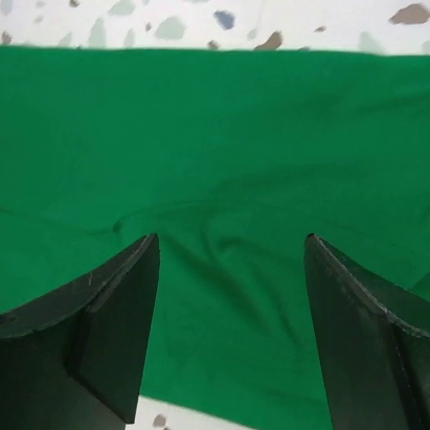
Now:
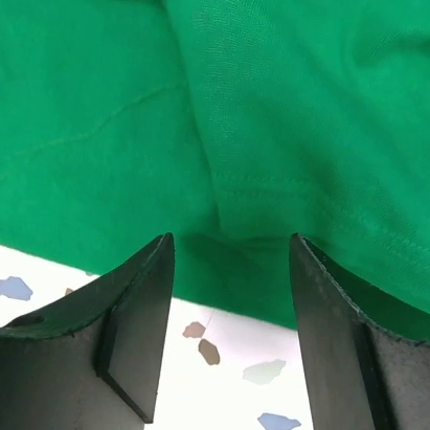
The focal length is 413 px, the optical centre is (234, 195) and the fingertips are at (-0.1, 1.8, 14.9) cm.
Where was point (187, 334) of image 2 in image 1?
[155, 423]
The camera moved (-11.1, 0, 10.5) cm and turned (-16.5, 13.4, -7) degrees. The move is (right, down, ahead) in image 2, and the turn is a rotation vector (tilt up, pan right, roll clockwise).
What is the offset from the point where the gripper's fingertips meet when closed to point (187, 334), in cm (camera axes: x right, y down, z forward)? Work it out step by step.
Match in image 1: (155, 423)
Lens distortion: small
Corrected for the turn = (155, 423) rotated by (16.5, -13.4, 7) degrees = (42, 281)
Disparity in x = 42 - 187 = -145 px
Pixels from centre = 42 - 234 = -192 px
Depth = (focal length · move right - pixels from centre · move ahead) / disparity = (413 · (-11.1) - (-192) · 10.5) / (-145) = (-4584.3 - (-2016)) / (-145) = -2568.3 / (-145) = 17.7 cm
Right of the camera = (x - centre x) · depth / focal length = (187 - 234) · 17.7 / 413 = -2.0 cm
Down from the camera = (y - centre y) · depth / focal length = (334 - 195) · 17.7 / 413 = 6.0 cm
Offset = (right, down, depth) - fingertips = (-2.0, 6.0, 17.7) - (-0.1, 1.8, 14.9) = (-1.9, 4.2, 2.8) cm
Between the fingers? no
